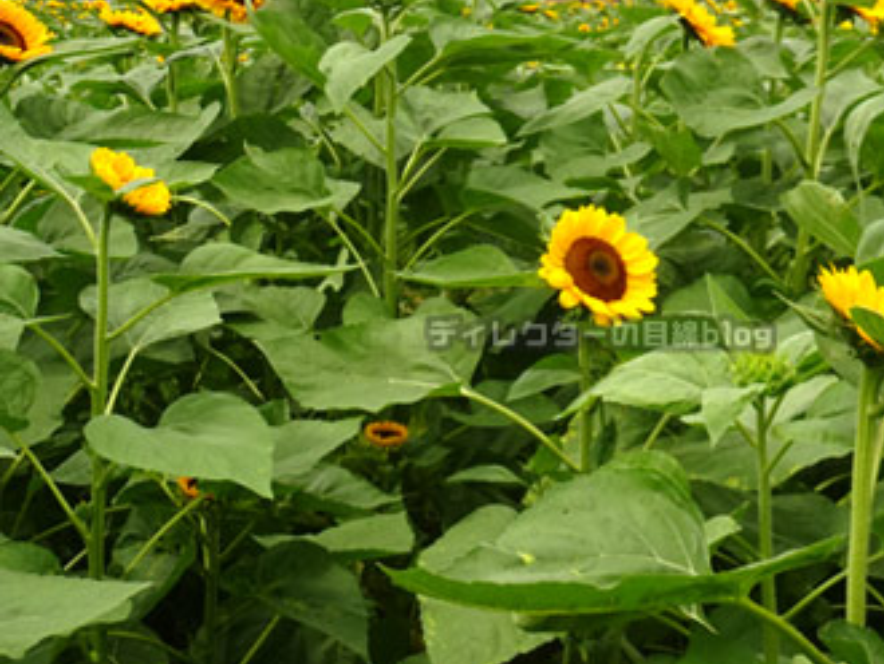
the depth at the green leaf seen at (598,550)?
100 cm
